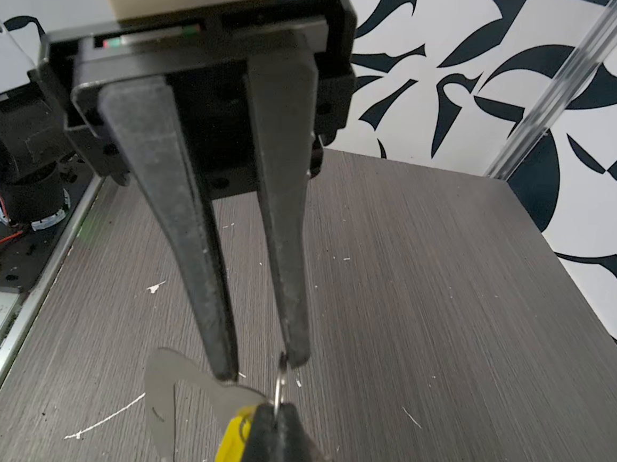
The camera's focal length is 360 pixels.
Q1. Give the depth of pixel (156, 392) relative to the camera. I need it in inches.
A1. ~12.4 in

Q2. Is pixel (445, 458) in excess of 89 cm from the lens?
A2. no

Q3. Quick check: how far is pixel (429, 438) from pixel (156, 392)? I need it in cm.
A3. ~26.4 cm

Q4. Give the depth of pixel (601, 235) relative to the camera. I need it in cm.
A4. ~60.2 cm

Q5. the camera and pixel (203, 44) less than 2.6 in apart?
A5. no

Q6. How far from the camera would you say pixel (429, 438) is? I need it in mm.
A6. ~366 mm

